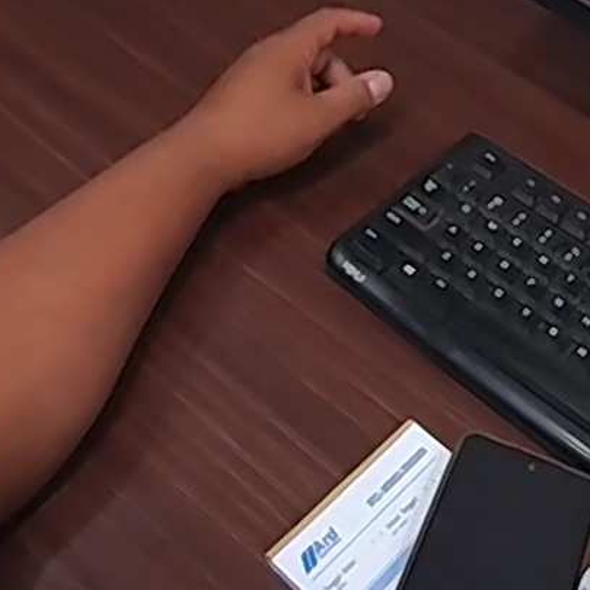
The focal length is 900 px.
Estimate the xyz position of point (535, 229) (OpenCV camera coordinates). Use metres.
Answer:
(0.144, -0.039, 0.531)

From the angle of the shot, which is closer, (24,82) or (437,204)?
(437,204)

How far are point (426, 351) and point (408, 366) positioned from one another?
0.55 inches

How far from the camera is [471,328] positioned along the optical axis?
49.3cm

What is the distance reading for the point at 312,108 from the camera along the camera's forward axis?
534 millimetres

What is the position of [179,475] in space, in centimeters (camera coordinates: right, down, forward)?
(-5.7, 9.0, 44.7)

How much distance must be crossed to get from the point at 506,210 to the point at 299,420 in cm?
18.5

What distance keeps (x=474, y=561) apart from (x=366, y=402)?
0.11 metres

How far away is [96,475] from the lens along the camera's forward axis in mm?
445

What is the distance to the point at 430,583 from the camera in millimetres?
397

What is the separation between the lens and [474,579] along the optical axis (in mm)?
397

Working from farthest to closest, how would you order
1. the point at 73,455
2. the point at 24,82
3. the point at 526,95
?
1. the point at 526,95
2. the point at 24,82
3. the point at 73,455

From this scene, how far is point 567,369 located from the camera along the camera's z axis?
0.47 metres

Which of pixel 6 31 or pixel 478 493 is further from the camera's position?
pixel 6 31

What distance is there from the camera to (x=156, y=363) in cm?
48.2

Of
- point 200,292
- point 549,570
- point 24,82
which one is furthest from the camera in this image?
point 24,82

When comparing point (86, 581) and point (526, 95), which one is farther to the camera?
point (526, 95)

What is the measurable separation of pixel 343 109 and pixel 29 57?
0.25 metres

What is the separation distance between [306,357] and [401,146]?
0.19 meters

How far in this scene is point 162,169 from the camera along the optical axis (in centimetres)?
49.0

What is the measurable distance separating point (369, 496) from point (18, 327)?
18.2 centimetres

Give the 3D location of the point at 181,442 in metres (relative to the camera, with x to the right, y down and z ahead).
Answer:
(-0.057, 0.075, 0.459)

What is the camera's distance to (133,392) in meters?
0.47
